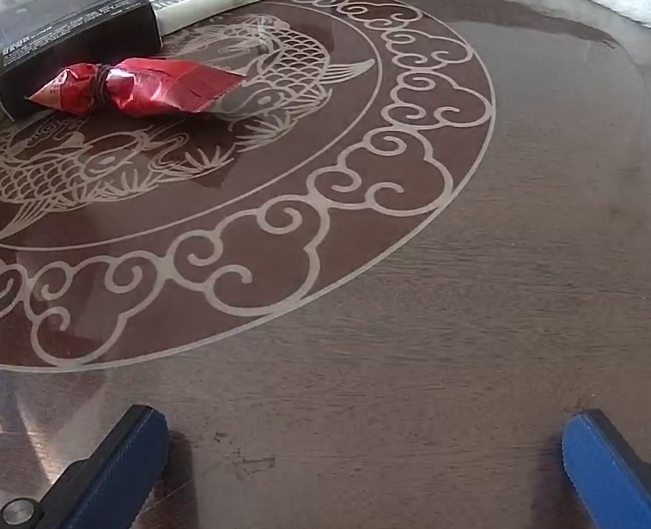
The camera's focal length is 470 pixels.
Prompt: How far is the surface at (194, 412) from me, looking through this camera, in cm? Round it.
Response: About 12 centimeters from the camera.

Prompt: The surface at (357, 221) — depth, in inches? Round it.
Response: Roughly 6 inches from the viewpoint.

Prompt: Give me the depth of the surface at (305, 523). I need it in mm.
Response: Approximately 100 millimeters.

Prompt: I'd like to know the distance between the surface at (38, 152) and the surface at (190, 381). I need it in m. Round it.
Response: Around 0.16 meters.

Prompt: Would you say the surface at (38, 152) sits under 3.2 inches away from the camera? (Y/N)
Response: N.

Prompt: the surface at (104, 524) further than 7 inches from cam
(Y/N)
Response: N.

